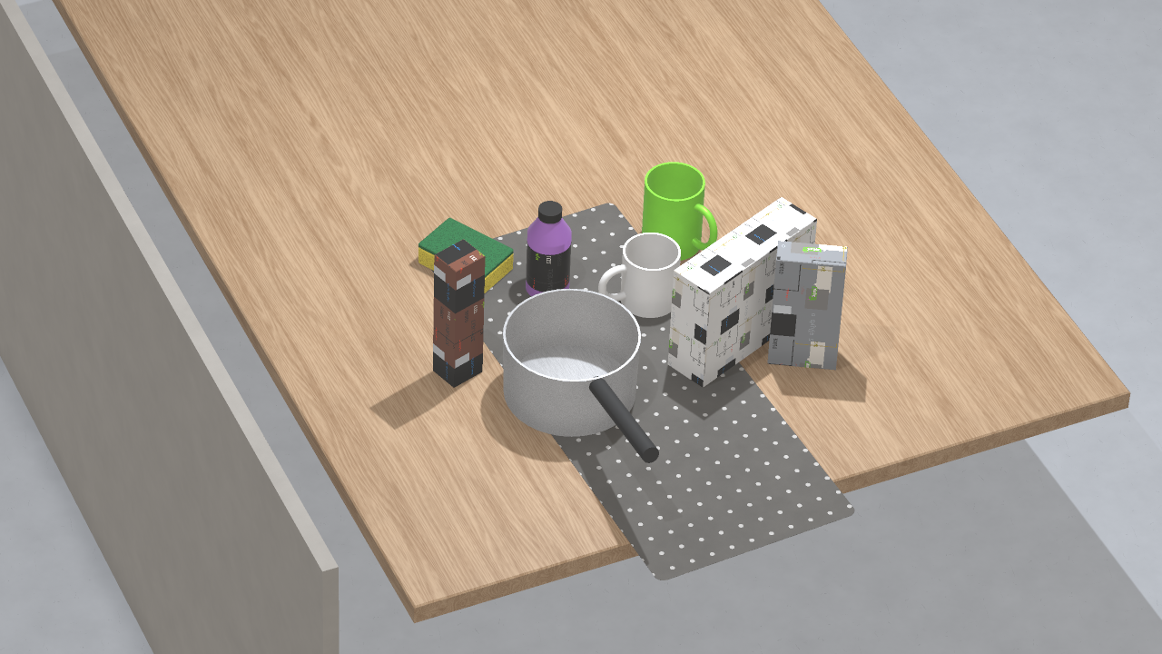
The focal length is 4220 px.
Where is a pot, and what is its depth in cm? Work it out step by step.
Pixel: (574, 366)
Endpoints: (504, 391), (638, 370)
Span in the image = √((638 - 504)² + (391 - 370)²) = 136 px
Physical span ≈ 16.8 cm
Distance from the camera = focal length · physical span / span in the image = 4220 · 16.8 / 136 = 521.3 cm
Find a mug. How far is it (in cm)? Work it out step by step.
Pixel: (645, 274)
Endpoints: (631, 313), (647, 232)
Span in the image = √((647 - 631)² + (313 - 232)²) = 83 px
Physical span ≈ 10.4 cm
Distance from the camera = focal length · physical span / span in the image = 4220 · 10.4 / 83 = 528.8 cm
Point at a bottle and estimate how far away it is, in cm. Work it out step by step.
Pixel: (548, 251)
Endpoints: (526, 247), (570, 249)
Span in the image = √((570 - 526)² + (249 - 247)²) = 44 px
Physical span ≈ 5.5 cm
Distance from the camera = focal length · physical span / span in the image = 4220 · 5.5 / 44 = 527.5 cm
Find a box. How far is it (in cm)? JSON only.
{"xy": [731, 292], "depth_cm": 520.2}
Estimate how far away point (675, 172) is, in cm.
544.1
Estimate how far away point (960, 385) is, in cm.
528.8
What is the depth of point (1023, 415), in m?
5.251
